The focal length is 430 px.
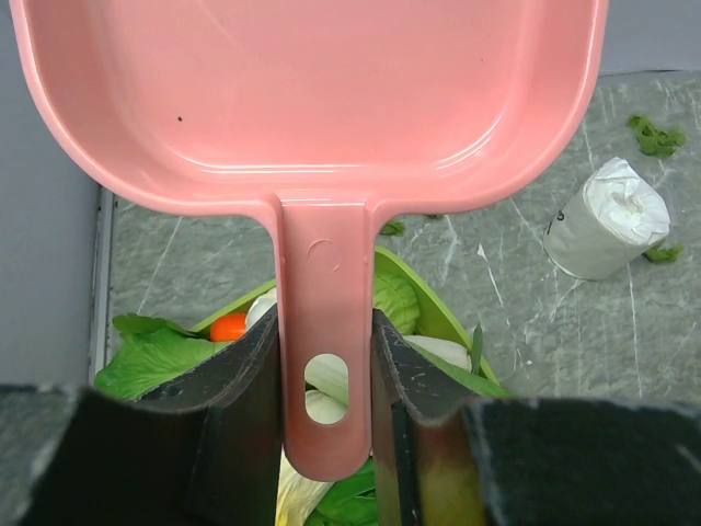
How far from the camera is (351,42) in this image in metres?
0.125

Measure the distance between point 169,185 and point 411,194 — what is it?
0.224ft

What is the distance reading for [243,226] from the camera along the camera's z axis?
611 mm

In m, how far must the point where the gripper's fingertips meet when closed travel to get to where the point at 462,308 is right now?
0.450

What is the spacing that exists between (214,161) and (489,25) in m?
0.092

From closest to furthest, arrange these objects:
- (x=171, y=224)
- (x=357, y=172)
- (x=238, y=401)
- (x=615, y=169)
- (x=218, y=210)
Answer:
1. (x=238, y=401)
2. (x=218, y=210)
3. (x=357, y=172)
4. (x=615, y=169)
5. (x=171, y=224)

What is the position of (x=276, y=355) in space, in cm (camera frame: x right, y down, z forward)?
(-1.7, 2.1, 9.9)

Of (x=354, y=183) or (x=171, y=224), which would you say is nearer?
(x=354, y=183)

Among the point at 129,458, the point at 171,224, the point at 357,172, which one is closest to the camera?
the point at 129,458

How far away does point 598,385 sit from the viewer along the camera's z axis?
532 mm

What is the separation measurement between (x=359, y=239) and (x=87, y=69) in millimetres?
90

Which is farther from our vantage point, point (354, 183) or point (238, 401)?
point (354, 183)

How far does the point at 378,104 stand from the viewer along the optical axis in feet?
0.429

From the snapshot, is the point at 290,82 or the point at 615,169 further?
the point at 615,169

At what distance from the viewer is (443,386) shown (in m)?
0.080

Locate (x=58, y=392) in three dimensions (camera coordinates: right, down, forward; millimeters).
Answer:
(-23, 10, 34)

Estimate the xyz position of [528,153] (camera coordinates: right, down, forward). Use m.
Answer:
(0.049, -0.031, 0.117)

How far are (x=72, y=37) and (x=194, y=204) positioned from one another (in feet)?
0.185

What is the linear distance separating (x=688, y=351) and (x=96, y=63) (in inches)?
27.39

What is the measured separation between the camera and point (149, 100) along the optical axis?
0.129 metres

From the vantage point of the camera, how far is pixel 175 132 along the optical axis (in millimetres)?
132

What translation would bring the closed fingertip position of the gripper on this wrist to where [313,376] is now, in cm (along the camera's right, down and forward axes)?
(-2.5, 8.0, 22.8)

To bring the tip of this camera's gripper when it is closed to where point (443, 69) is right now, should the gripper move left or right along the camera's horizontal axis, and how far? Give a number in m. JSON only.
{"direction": "right", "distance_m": 0.034}

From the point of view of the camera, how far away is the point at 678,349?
0.556 meters

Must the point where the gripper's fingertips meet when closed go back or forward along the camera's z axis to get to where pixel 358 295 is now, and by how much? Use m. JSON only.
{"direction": "back", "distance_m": 0.029}

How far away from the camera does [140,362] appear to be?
384 mm
